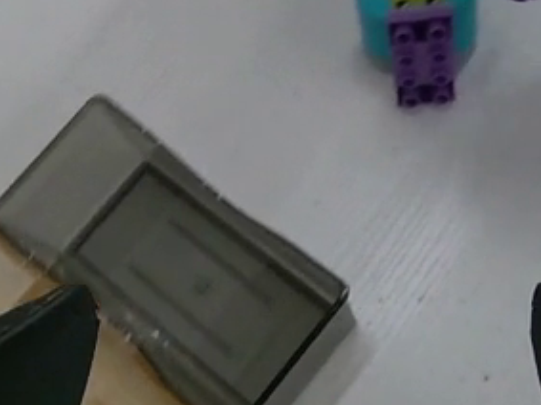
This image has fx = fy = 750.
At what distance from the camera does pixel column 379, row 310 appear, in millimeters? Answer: 364 millimeters
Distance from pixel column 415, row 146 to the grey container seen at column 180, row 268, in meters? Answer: 0.138 meters
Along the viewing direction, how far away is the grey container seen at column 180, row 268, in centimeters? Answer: 39.5 centimeters
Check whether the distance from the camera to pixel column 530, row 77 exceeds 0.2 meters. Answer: Yes
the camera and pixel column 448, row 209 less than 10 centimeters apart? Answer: No
